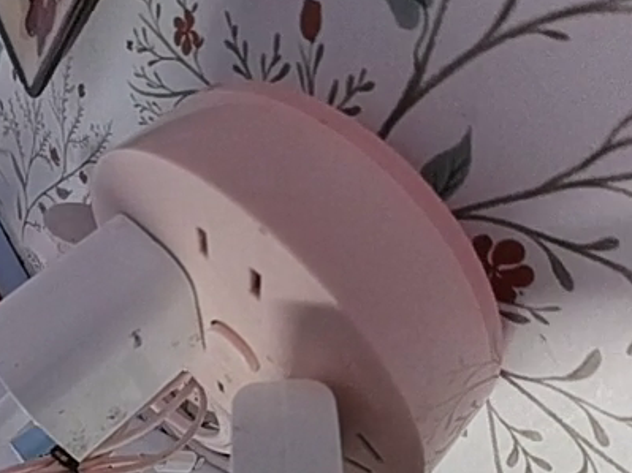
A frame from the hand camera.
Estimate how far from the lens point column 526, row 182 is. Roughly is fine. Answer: 10 centimetres.
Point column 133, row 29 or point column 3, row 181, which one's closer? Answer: Point column 133, row 29.
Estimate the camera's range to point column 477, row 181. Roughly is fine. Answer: 11 centimetres.
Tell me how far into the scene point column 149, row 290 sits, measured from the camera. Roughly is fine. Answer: 10 centimetres.
